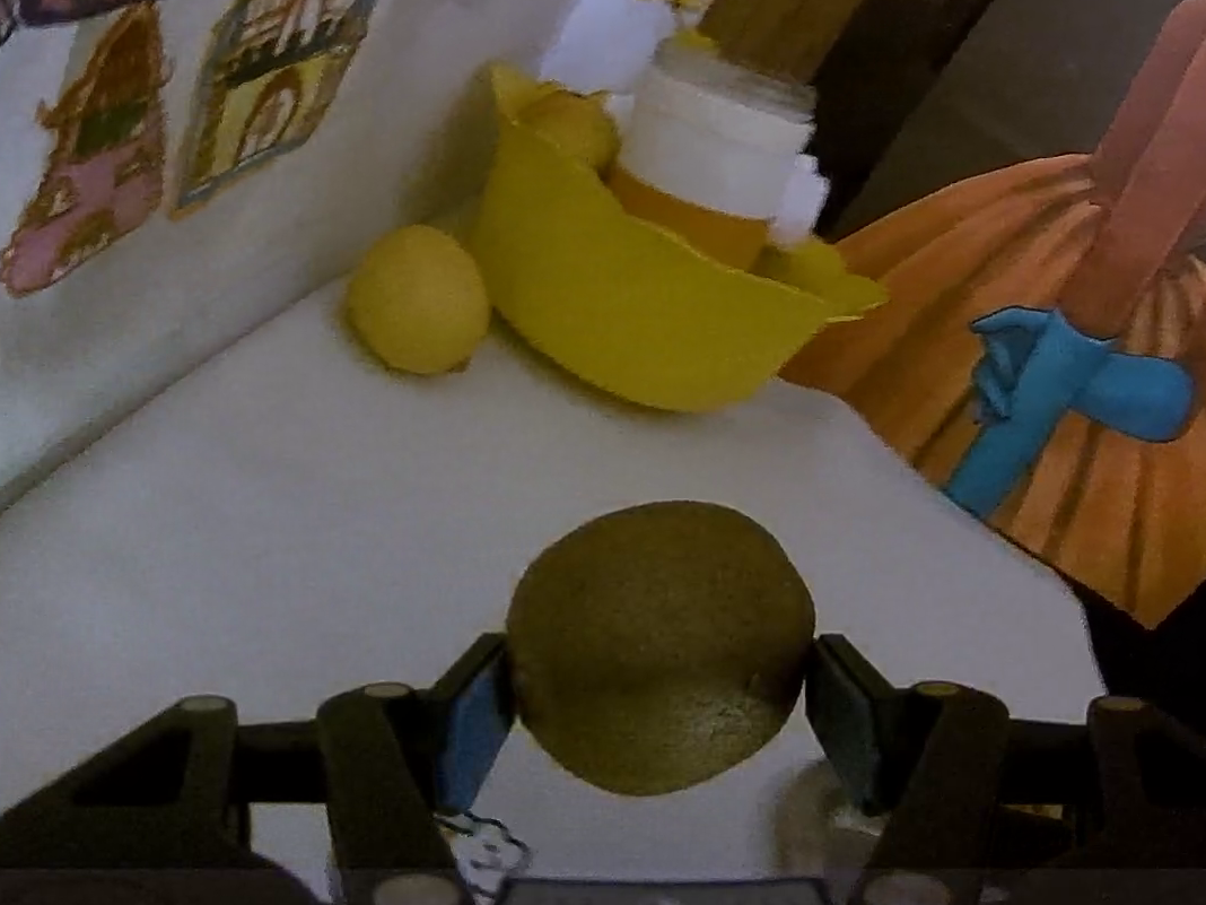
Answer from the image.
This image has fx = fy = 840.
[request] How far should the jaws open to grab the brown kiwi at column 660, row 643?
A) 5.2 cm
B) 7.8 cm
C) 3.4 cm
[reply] A)
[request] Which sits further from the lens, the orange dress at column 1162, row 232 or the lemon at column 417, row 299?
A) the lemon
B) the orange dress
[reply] B)
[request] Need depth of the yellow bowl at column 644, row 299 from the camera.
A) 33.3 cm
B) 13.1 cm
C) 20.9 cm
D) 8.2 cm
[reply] A)
